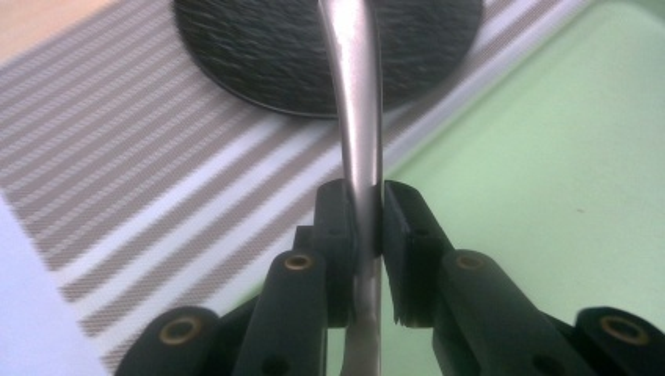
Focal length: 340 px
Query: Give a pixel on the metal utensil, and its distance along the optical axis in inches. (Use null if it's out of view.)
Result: column 353, row 102, 3.8 inches
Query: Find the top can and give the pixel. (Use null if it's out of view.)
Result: null
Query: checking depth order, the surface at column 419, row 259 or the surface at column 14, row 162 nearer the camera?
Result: surface at column 419, row 259
